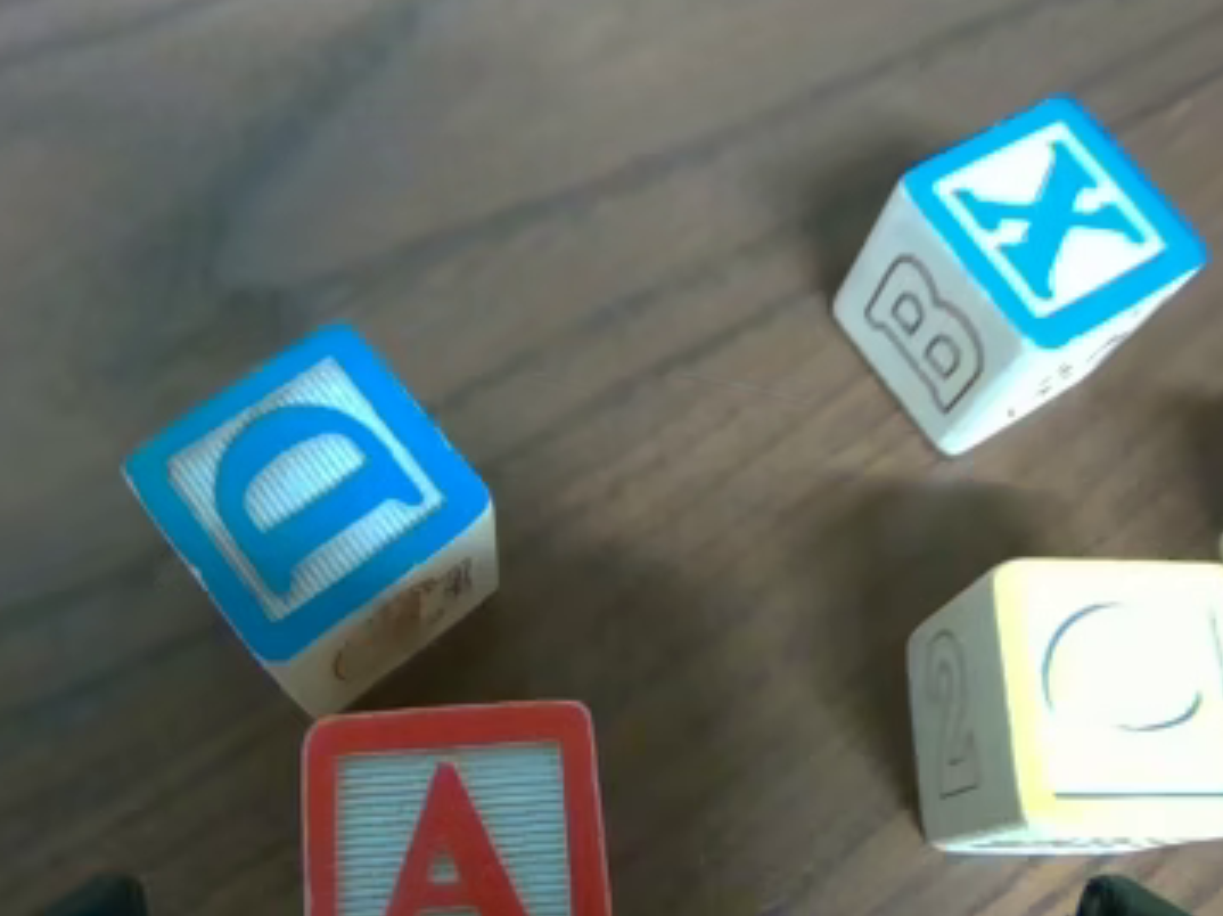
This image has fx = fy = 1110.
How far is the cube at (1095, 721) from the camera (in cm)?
12.0
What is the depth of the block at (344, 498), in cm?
11.5
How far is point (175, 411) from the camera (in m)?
0.15
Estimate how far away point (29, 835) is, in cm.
13.3
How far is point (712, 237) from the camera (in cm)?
17.0
